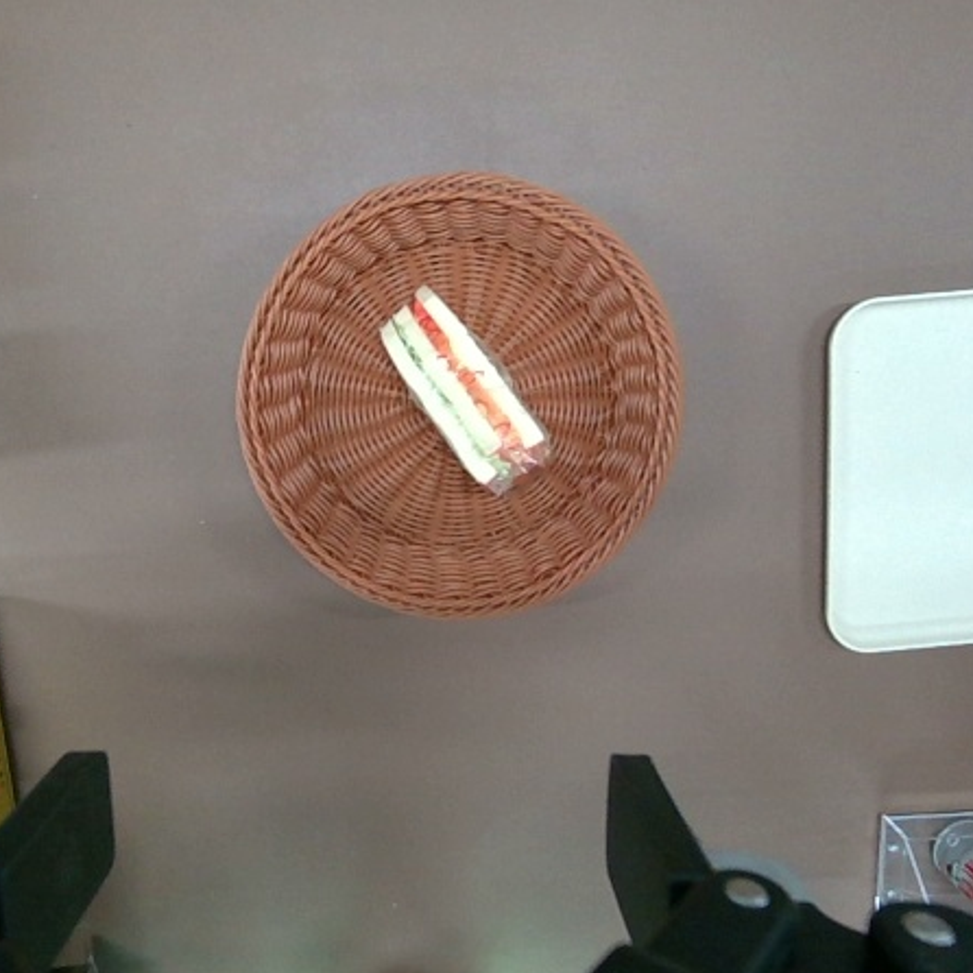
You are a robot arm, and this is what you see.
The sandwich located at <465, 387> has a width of 0.052 m.
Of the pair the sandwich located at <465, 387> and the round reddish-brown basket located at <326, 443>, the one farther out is the round reddish-brown basket.
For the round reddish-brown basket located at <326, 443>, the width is 0.290 m.
